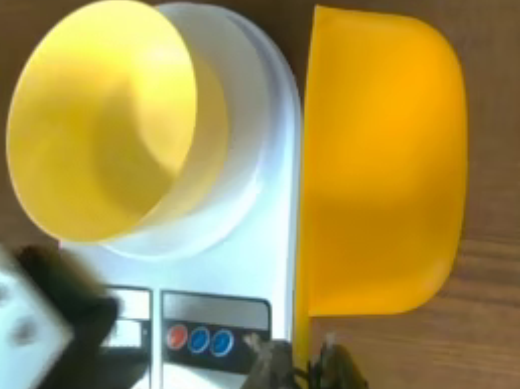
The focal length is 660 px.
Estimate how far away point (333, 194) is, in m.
0.10
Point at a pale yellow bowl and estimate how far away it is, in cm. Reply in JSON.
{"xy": [115, 117], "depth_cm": 36.5}
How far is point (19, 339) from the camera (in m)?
0.22
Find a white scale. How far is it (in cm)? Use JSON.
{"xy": [196, 271], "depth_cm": 34.6}
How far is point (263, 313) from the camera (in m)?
0.33
